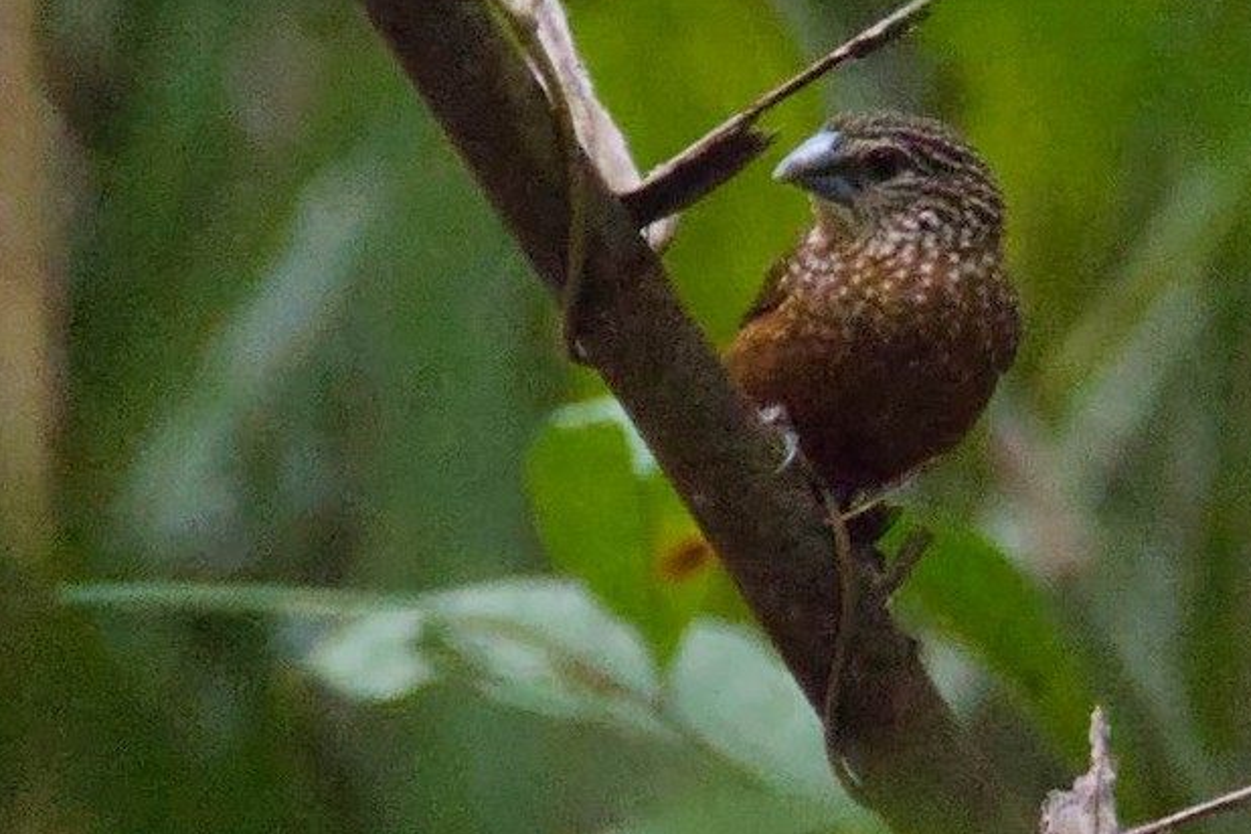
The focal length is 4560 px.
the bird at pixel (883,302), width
About 1.9 in.

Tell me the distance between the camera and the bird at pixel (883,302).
About 33.3 in.

